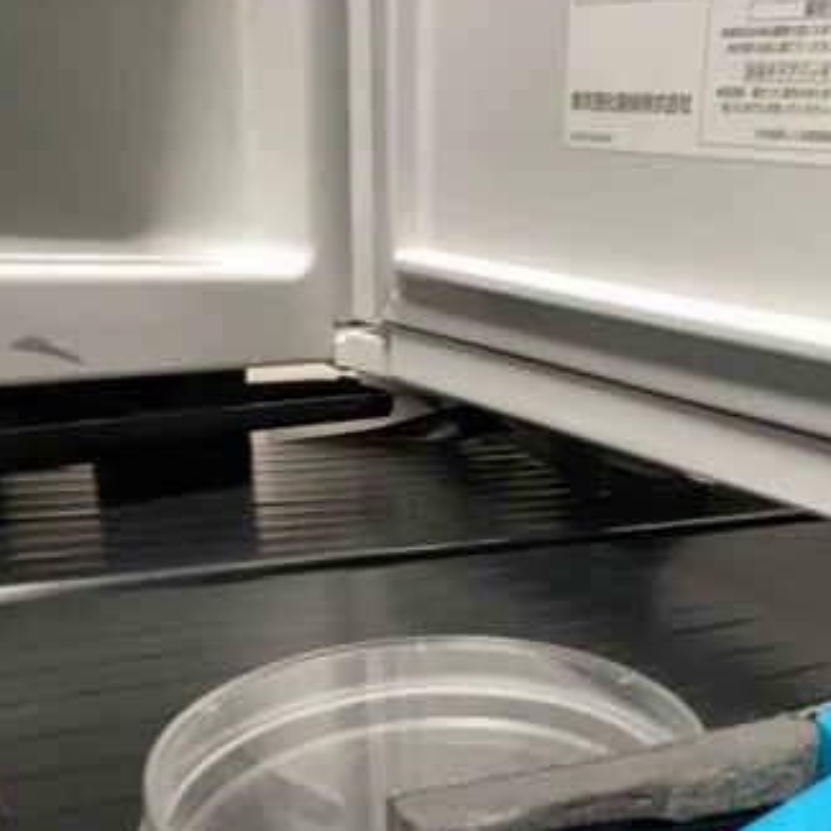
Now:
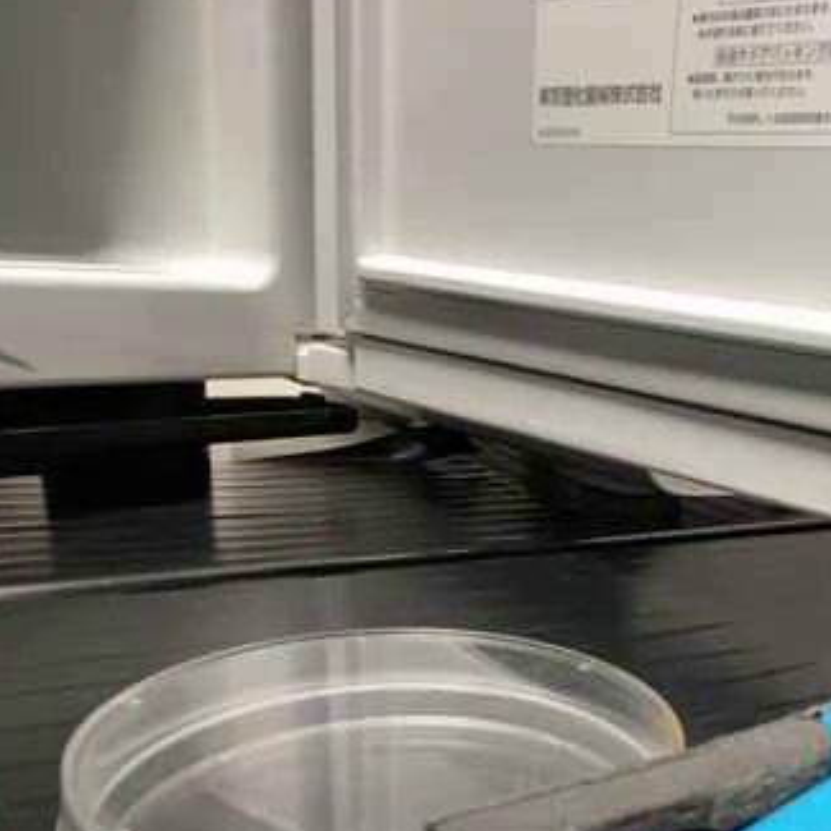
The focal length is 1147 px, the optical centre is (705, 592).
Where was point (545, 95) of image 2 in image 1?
[578, 100]
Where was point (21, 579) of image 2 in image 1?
[75, 572]
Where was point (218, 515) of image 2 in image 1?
[260, 502]
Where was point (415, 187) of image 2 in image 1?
[449, 184]
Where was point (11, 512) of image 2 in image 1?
[65, 499]
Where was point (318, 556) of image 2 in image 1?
[357, 547]
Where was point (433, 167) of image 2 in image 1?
[467, 165]
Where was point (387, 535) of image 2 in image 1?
[423, 525]
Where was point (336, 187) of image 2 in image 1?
[371, 181]
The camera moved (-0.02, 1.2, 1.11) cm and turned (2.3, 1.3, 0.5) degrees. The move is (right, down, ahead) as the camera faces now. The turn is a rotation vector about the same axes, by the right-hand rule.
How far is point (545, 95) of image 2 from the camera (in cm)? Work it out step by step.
In image 1: (578, 100)
Lens distortion: small
Corrected for the turn = (578, 100) rotated by (-2.3, -1.3, -0.5) degrees = (550, 154)
Disparity in y = 154 − 95 = 59 px
Pixels from centre = 154 − 592 = -438 px
Depth = (focal length × move down − pixels from centre × move ahead) ÷ disparity = (1147 × 1.2 − (-438) × 1.11) ÷ 59 = (1376.4 − (-486.18)) ÷ 59 = 1862.58 ÷ 59 = 31.6 cm
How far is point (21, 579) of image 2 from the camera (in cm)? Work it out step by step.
In image 1: (75, 572)
Lens distortion: small
Corrected for the turn = (75, 572) rotated by (-2.3, -1.3, -0.5) degrees = (41, 624)
Disparity in y = 624 − 579 = 45 px
Pixels from centre = 624 − 592 = 32 px
Depth = (focal length × move down − pixels from centre × move ahead) ÷ disparity = (1147 × 1.2 − 32 × 1.11) ÷ 45 = (1376.4 − 35.52) ÷ 45 = 1340.88 ÷ 45 = 29.8 cm
